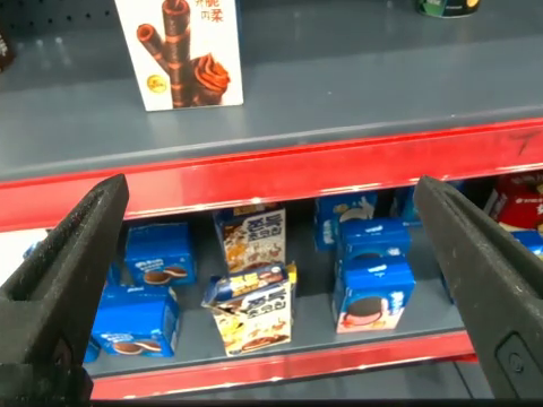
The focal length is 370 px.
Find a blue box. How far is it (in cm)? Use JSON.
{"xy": [376, 282], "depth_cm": 47.9}
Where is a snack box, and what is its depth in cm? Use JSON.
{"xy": [157, 258], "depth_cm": 57.1}
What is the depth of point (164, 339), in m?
0.523
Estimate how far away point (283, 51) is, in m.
0.344
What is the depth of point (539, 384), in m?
0.071
